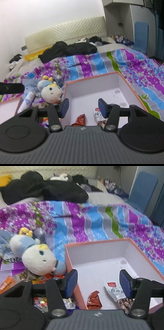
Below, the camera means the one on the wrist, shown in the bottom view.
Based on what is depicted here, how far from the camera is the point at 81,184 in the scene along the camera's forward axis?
4.795ft

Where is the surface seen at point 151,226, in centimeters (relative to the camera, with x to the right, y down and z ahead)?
(49.4, -15.6, 86.9)

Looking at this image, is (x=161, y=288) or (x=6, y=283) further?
(x=6, y=283)

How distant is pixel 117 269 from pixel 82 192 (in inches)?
26.64

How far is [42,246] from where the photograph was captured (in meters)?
0.50

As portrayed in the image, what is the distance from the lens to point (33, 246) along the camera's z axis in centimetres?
50.4

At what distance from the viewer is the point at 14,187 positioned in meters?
0.85

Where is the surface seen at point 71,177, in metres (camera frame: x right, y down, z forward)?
(-0.151, -0.834, 1.461)

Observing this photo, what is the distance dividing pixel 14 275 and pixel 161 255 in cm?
77.9

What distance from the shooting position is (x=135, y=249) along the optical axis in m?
0.57

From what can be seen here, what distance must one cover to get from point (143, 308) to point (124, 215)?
2.998 ft

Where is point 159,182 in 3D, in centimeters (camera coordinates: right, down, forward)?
(131.6, -114.9, 186.4)

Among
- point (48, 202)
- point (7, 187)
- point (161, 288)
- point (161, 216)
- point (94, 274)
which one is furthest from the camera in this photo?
point (161, 216)

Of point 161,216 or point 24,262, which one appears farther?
point 161,216

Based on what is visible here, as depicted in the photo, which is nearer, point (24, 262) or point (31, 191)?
point (24, 262)

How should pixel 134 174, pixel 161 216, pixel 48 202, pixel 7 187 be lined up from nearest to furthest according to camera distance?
pixel 48 202 < pixel 7 187 < pixel 134 174 < pixel 161 216

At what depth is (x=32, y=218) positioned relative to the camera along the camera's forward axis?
2.218 ft

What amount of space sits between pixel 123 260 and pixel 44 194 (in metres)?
0.66

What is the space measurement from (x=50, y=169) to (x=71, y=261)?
5.262 ft

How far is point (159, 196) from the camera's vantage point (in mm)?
2086

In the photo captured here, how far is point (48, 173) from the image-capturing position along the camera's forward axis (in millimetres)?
1660

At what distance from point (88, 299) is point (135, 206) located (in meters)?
1.69

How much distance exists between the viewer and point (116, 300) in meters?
0.44
